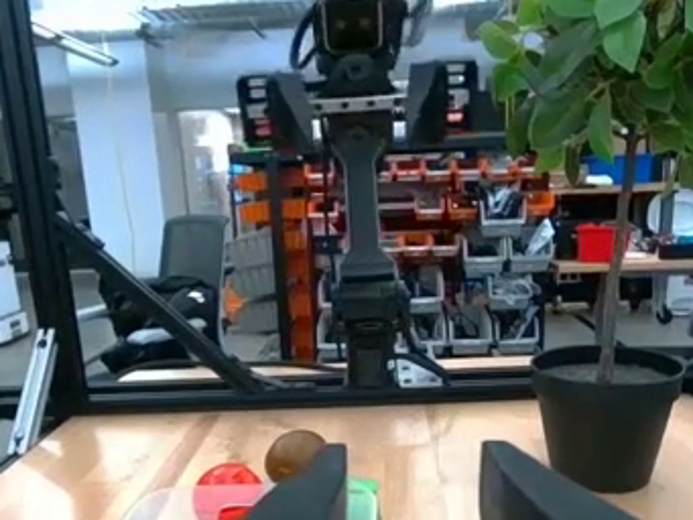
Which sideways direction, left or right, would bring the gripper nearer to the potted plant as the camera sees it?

right

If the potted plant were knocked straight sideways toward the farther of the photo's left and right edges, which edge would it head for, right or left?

left

